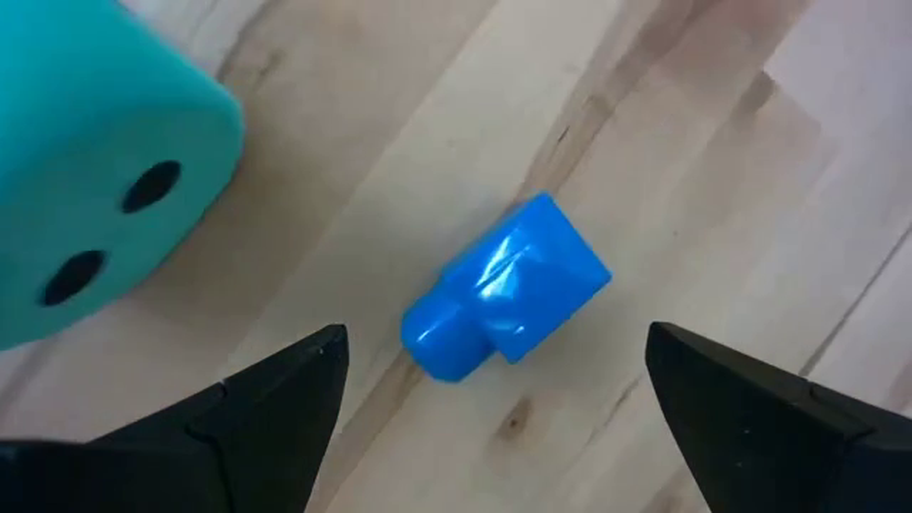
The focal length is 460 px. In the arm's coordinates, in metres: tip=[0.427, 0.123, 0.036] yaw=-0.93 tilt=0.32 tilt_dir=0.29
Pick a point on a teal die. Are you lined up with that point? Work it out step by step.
Teal die: pixel (86, 157)
Where the gripper would land: (490, 328)
Error right in the picture ≈ -0.080 m
Error up in the picture ≈ 0.040 m
Picture right, in the arm's axes = (cos(yaw), sin(yaw)) = (cos(-0.93), sin(-0.93)) = (0.598, -0.802)
Picture up, in the arm's axes = (-sin(yaw), cos(yaw)) = (0.802, 0.598)
Move = error right * picture right + error up * picture up = -0.080 * (0.598, -0.802) + 0.040 * (0.802, 0.598) = (-0.016, 0.088) m
Target = tip + move = (0.427, 0.123) + (-0.016, 0.088) = (0.411, 0.211) m
Length of the move = sqrt((-0.016)^2 + 0.088^2) = 0.089 m
Lined up (within 0.02 m)? 0.089 >= 0.02, so no
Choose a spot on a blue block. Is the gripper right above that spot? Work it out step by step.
Blue block: pixel (508, 308)
Where the gripper would land: (490, 328)
Error right in the picture ≈ 0.005 m
Error up in the picture ≈ 0.005 m
Picture right, in the arm's axes = (cos(yaw), sin(yaw)) = (cos(-0.93), sin(-0.93)) = (0.598, -0.802)
Picture up, in the arm's axes = (-sin(yaw), cos(yaw)) = (0.802, 0.598)
Move = error right * picture right + error up * picture up = 0.005 * (0.598, -0.802) + 0.005 * (0.802, 0.598) = (0.007, -0.001) m
Target = tip + move = (0.427, 0.123) + (0.007, -0.001) = (0.434, 0.122) m
Length of the move = sqrt(0.007^2 + (-0.001)^2) = 0.007 m
Lined up (within 0.02 m)? 0.007 < 0.02, so yes
